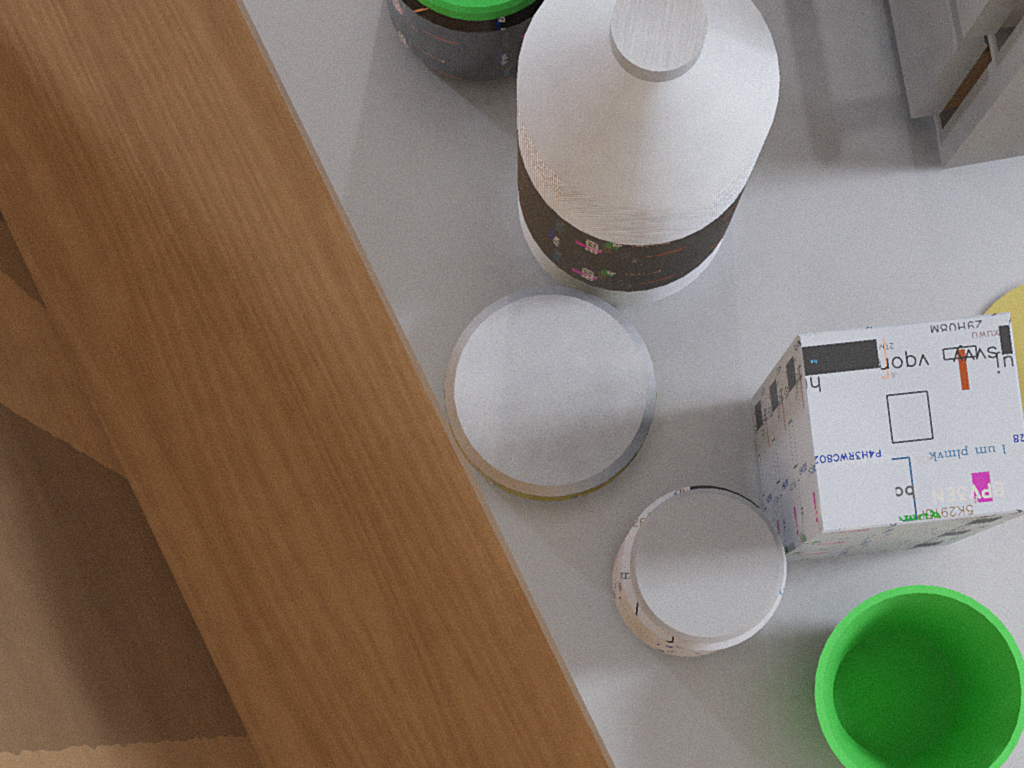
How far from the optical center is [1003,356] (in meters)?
0.996

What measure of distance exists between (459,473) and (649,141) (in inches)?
41.30

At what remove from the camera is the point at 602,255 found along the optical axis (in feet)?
3.557

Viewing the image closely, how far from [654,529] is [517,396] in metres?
0.125

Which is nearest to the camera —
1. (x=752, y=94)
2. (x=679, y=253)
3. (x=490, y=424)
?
(x=752, y=94)

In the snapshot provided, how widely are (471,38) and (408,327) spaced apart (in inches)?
5.26

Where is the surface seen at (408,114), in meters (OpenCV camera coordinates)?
(-0.043, -0.112, 1.213)

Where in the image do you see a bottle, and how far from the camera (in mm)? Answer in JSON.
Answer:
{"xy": [638, 137], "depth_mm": 943}

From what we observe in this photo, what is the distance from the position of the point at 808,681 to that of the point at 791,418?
177mm

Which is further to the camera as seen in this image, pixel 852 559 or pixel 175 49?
pixel 175 49

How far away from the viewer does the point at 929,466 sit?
992mm

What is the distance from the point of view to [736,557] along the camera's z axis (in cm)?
105.9

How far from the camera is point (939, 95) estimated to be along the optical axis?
1156 millimetres

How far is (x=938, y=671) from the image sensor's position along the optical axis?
1.182 meters

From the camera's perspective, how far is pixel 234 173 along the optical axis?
6.577 ft

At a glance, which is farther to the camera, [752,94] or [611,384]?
[611,384]

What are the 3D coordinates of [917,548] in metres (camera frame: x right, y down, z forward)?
(0.166, 0.067, 1.192)

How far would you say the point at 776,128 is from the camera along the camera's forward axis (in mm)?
1212

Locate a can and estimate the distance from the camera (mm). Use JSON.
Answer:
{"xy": [550, 393], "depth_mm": 1165}
